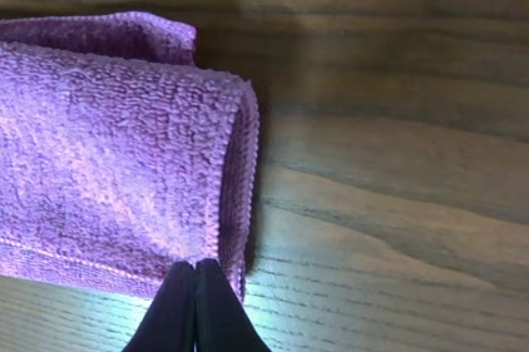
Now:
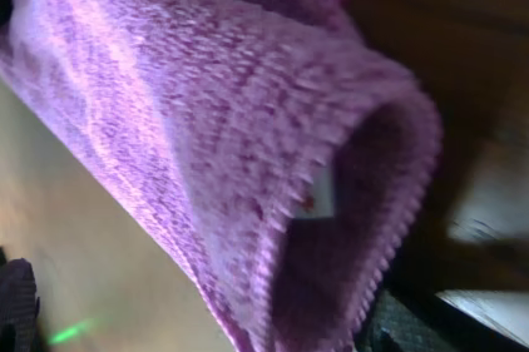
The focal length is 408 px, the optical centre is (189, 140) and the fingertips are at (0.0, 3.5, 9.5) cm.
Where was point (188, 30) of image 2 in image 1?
[116, 78]
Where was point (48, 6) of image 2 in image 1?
out of view
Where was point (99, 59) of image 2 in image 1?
out of view
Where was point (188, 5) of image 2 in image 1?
[102, 65]
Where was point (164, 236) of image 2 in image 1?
[74, 262]
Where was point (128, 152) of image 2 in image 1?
[5, 212]
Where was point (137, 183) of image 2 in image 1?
[28, 233]
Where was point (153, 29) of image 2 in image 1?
[81, 83]
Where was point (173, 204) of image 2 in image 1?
[77, 232]
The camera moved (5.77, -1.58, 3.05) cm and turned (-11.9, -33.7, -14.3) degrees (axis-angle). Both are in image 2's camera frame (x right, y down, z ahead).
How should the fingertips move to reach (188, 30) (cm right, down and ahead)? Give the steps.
Same point in image 1: (116, 78)
Lens distortion: small
Corrected for the turn = (116, 78) rotated by (11.9, 33.7, 14.3) degrees = (402, -10)
Parallax in x = 402 - 188 = 214 px
Pixels from centre = 402 - 189 = 213 px
Depth = (focal length * move right - pixels from centre * move ahead) / parallax = (408 * 5.77 - 213 * 3.05) / 214 = (2354.16 - 649.65) / 214 = 1704.51 / 214 = 8.0 cm
Right of the camera = (x - centre x) * depth / focal length = (188 - 189) * 8.0 / 408 = 0.0 cm
Down from the camera = (y - centre y) * depth / focal length = (30 - 140) * 8.0 / 408 = -2.2 cm
Offset = (right, down, depth) - fingertips = (0.0, -2.2, 8.0) - (0.0, 3.5, 9.5) = (0.0, -5.7, -1.5) cm
Is that point where the fingertips would close? no
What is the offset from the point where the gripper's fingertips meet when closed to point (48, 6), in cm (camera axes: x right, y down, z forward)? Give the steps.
Same point in image 1: out of view, so can't triangulate
Depth ≈ 18.6 cm
Right of the camera = (x - centre x) * depth / focal length = (48 - 189) * 18.6 / 408 = -6.4 cm
Down from the camera = (y - centre y) * depth / focal length = (6 - 140) * 18.6 / 408 = -6.1 cm
Offset = (right, down, depth) - fingertips = (-6.4, -6.1, 18.6) - (0.0, 3.5, 9.5) = (-6.4, -9.6, 9.1) cm
Is that point where the fingertips would close? no
